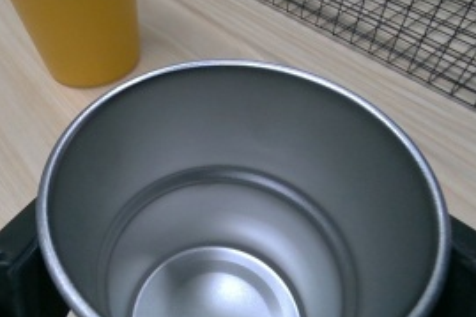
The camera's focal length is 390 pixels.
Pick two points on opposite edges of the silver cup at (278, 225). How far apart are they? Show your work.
Physical size: about 7.2 cm
Endpoints: (38, 225), (450, 225)
Size in the image = 450 - 38 = 412 px
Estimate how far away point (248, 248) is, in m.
0.127
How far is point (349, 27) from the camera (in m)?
0.255
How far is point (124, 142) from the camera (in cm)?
9.4
